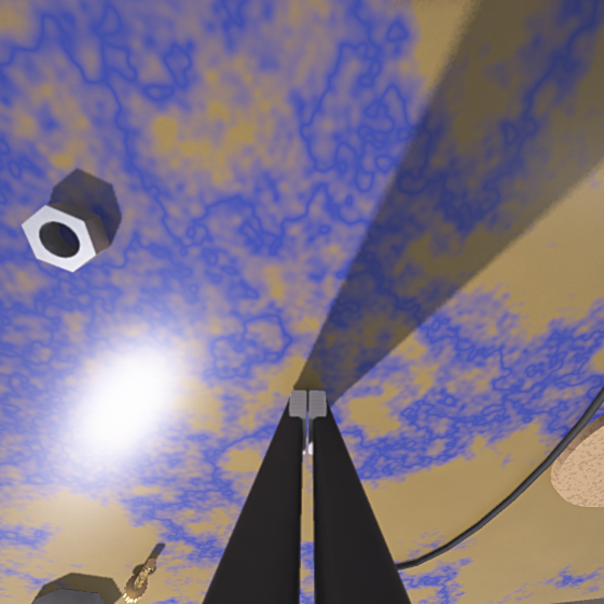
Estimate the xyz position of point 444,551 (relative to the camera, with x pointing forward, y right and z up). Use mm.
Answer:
(189, 91, -159)

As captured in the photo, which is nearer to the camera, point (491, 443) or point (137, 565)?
point (491, 443)

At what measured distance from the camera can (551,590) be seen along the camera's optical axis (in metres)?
0.24

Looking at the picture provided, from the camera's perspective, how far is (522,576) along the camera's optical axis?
0.22m

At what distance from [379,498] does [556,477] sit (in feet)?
0.32

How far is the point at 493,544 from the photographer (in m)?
0.20

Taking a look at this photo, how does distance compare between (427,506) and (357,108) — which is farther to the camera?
(427,506)

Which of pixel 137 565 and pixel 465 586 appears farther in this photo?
pixel 465 586

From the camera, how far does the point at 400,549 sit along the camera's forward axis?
0.620 feet

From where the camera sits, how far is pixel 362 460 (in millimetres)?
147

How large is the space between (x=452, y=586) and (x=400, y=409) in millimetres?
196

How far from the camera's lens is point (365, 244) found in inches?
3.84

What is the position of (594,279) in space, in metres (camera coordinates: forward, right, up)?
(0.111, 0.109, 0.008)

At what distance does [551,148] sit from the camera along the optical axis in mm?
89

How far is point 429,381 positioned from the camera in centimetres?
12.7

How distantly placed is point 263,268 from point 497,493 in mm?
188

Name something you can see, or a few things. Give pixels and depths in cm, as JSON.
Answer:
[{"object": "bolt", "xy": [136, 585], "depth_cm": 16.8}, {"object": "nut", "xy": [55, 244], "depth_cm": 8.6}]

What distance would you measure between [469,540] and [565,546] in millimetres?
77
